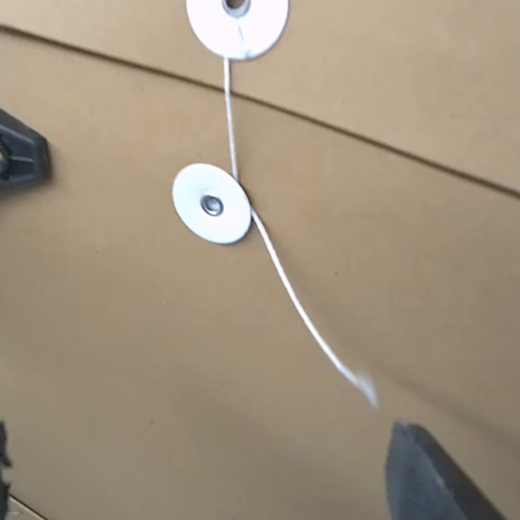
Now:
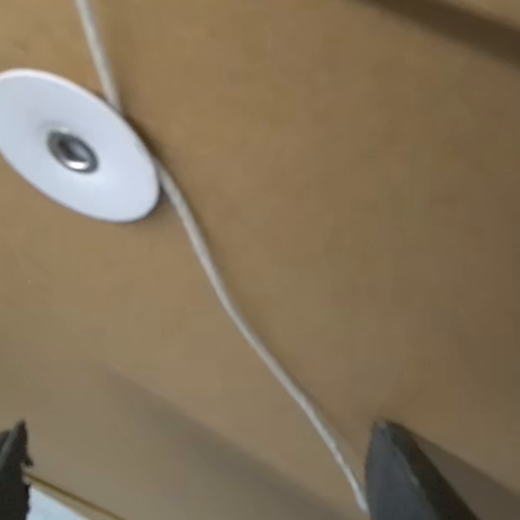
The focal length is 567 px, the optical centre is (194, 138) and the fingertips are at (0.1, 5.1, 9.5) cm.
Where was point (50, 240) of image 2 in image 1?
[183, 266]
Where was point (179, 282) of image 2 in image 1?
[258, 285]
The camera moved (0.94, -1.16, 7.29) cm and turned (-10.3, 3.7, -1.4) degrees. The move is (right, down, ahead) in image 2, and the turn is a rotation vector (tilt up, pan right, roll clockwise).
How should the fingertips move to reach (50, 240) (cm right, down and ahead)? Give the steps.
Same point in image 1: (183, 266)
Lens distortion: small
Without the rotation = (183, 266) rotated by (10.3, -3.7, 1.4) degrees = (145, 161)
Parallax in x = 145 − 50 = 95 px
Pixels from centre = 145 − 194 = -49 px
Depth = (focal length × move right − pixels from centre × move ahead) / parallax = (567 × 0.94 − (-49) × 7.29) / 95 = (532.98 − (-357.21)) / 95 = 890.19 / 95 = 9.4 cm
Right of the camera = (x − centre x) × depth / focal length = (50 − 194) × 9.4 / 567 = -2.4 cm
Down from the camera = (y − centre y) × depth / focal length = (240 − 138) × 9.4 / 567 = 1.7 cm
Offset = (right, down, depth) − fingertips = (-2.4, 1.7, 9.4) − (0.1, 5.1, 9.5) = (-2.5, -3.4, -0.1) cm
Would closing now pinch that exact spot? no
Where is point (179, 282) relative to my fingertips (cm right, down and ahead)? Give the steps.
Same point in image 1: (258, 285)
Lens distortion: small, but non-square pixels can throw off triangulation
Depth by eye ≈ 8.7 cm
Right of the camera = (x − centre x) × depth / focal length = (179 − 194) × 8.7 / 567 = -0.2 cm
Down from the camera = (y − centre y) × depth / focal length = (282 − 138) × 8.7 / 567 = 2.2 cm
Offset = (right, down, depth) − fingertips = (-0.2, 2.2, 8.7) − (0.1, 5.1, 9.5) = (-0.3, -2.9, -0.8) cm
Would closing now pinch that exact spot? no
